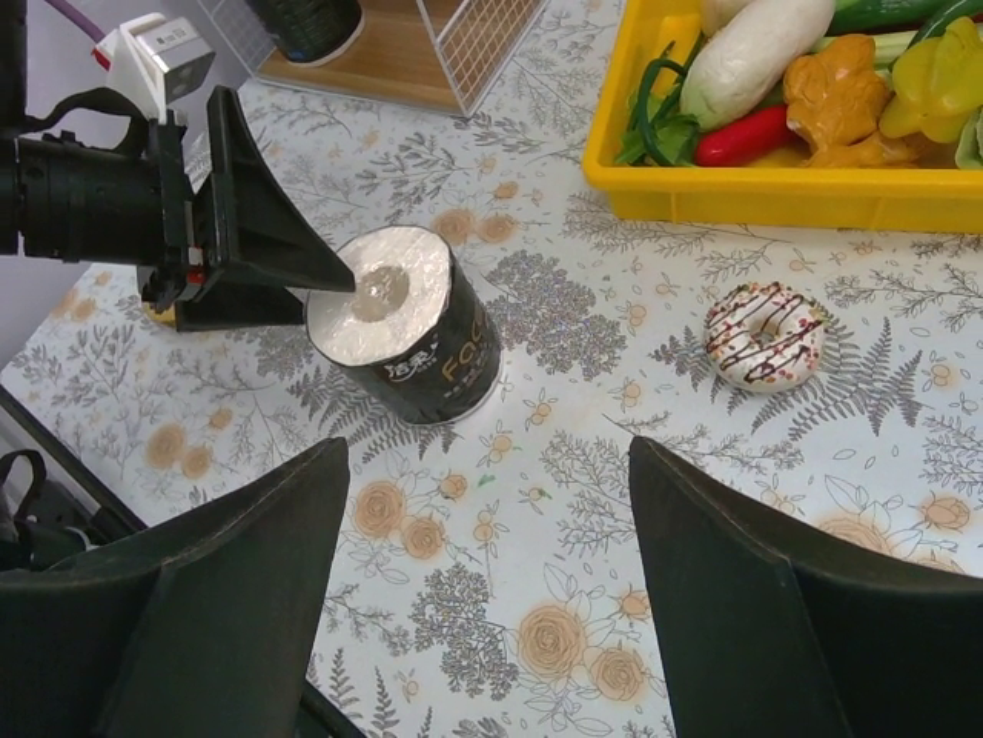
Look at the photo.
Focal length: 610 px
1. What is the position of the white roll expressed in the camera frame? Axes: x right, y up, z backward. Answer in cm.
(-5.5, 6.7, -36.8)
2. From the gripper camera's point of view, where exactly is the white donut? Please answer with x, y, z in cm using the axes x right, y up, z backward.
(16.3, 2.7, -36.1)
